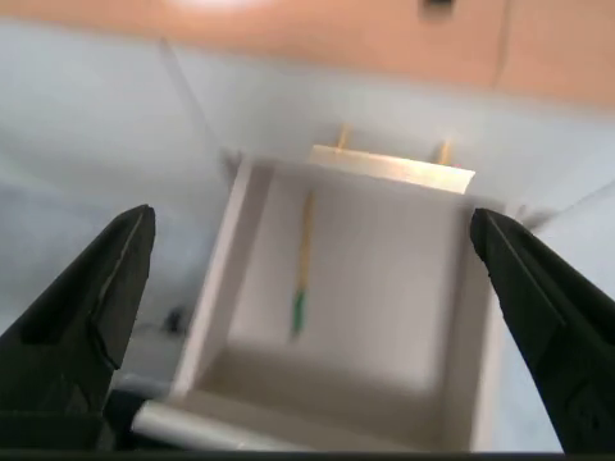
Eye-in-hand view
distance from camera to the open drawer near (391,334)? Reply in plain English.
The open drawer near (391,334) is at a depth of 61.3 centimeters.
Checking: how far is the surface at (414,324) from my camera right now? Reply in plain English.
In this image, the depth of the surface at (414,324) is roughly 61.3 centimeters.
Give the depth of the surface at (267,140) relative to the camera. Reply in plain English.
In this image, the depth of the surface at (267,140) is roughly 38.4 centimeters.
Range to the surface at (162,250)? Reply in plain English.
From the viewpoint of this photo, the surface at (162,250) is 101.8 centimeters away.
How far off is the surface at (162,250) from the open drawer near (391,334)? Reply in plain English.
The direct distance between the open drawer near (391,334) and the surface at (162,250) works out to 63.7 centimeters.
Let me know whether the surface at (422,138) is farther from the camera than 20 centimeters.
yes
